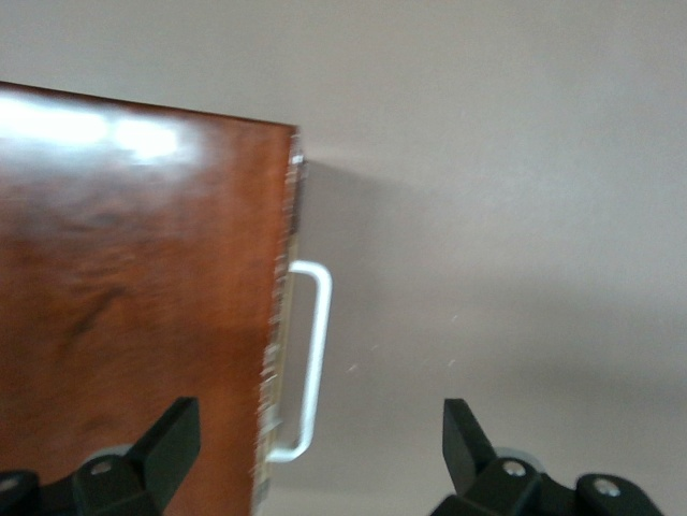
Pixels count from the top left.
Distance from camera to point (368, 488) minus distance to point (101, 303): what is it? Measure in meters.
0.271 m.
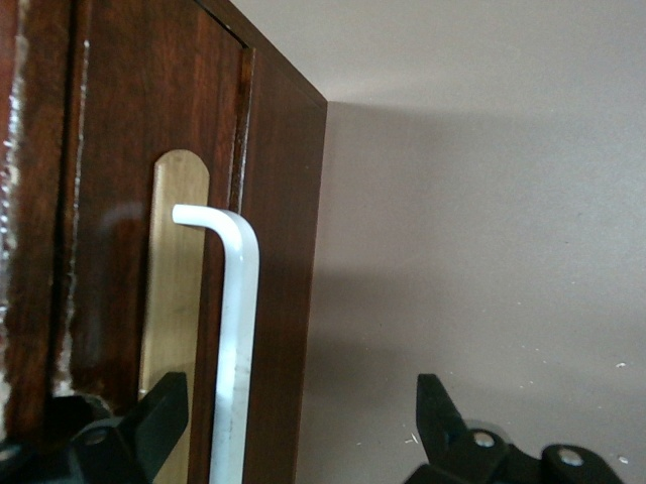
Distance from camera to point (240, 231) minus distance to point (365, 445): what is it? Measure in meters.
-0.146 m.
